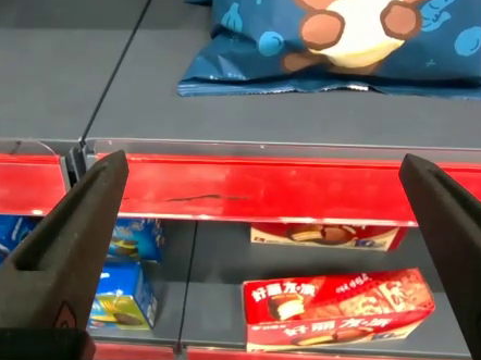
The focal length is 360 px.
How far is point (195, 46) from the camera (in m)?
0.275
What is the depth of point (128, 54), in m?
0.268
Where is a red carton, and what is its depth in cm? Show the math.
Location: (335, 300)
Edges: (246, 317), (434, 301)
Apparent span = sqrt((434 - 246)**2 + (317 - 301)**2) = 189 px
Physical span ~ 24.6 cm
Distance from the camera = focal length * physical span / apparent span = 360 * 24.6 / 189 = 46.9 cm
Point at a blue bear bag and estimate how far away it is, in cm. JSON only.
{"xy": [341, 28], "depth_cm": 19.8}
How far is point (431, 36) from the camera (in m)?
0.201
